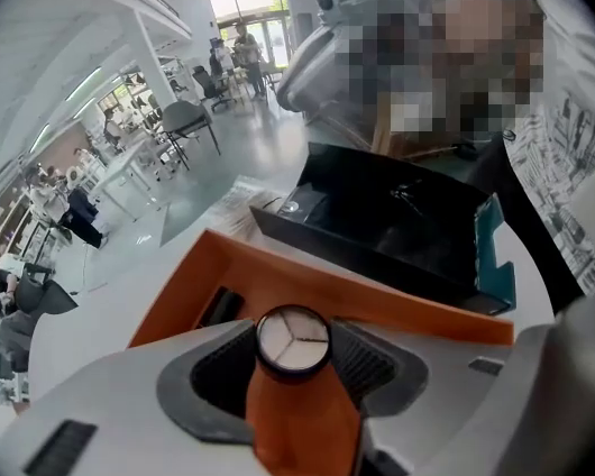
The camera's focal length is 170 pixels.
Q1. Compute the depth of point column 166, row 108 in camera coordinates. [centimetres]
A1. approximately 111.4 cm

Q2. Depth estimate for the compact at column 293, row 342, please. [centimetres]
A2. approximately 8.4 cm

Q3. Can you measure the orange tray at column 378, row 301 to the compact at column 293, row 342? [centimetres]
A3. approximately 5.9 cm

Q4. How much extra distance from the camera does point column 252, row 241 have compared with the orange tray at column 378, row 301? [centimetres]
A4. approximately 7.8 cm

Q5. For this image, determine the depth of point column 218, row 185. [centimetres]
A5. approximately 176.0 cm

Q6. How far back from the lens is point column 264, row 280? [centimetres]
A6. approximately 14.8 cm

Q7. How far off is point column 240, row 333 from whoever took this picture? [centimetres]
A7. approximately 7.1 cm

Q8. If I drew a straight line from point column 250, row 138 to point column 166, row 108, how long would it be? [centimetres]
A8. approximately 122.3 cm

